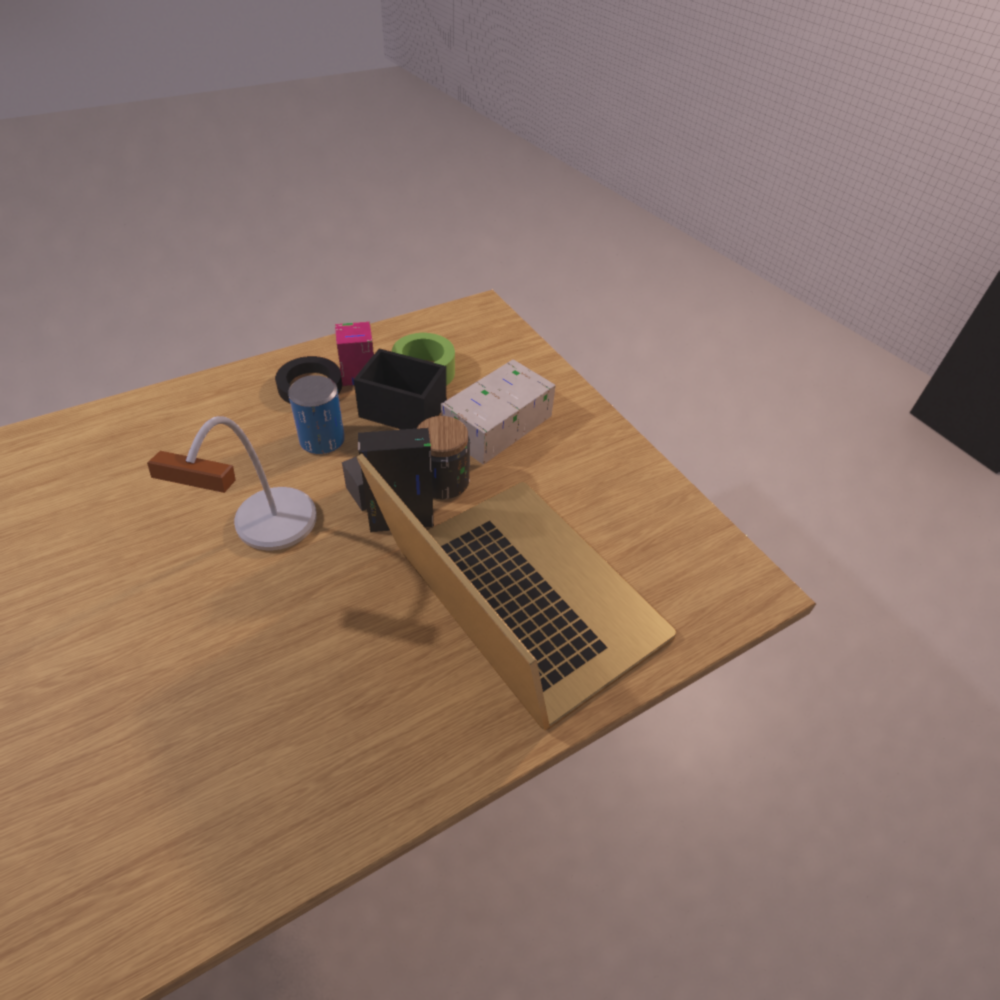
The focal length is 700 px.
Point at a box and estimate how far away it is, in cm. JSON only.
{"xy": [501, 408], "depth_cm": 113.6}
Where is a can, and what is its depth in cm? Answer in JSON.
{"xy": [317, 414], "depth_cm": 107.8}
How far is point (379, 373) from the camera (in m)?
1.22
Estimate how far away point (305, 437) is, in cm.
111.7
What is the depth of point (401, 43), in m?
4.98
